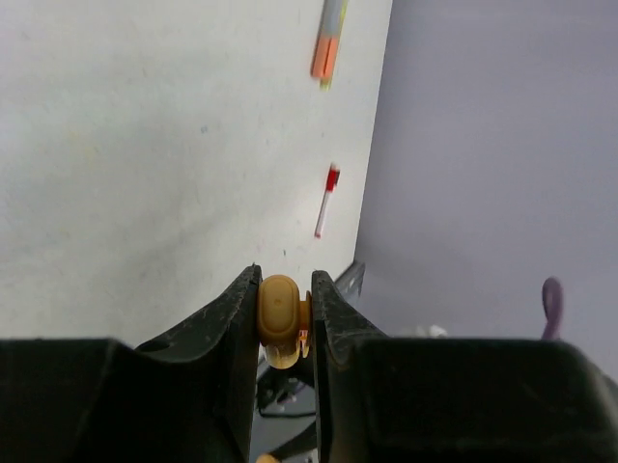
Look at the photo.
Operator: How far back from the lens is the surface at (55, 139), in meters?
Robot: 0.217 meters
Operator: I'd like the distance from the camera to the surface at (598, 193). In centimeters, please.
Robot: 57.9 centimeters
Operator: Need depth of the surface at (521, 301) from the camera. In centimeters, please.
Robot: 70.7 centimeters
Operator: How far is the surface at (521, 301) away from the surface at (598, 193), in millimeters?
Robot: 233 millimeters
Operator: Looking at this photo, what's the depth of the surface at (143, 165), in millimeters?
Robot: 276 millimeters
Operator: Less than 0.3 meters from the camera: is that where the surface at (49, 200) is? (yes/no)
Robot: yes
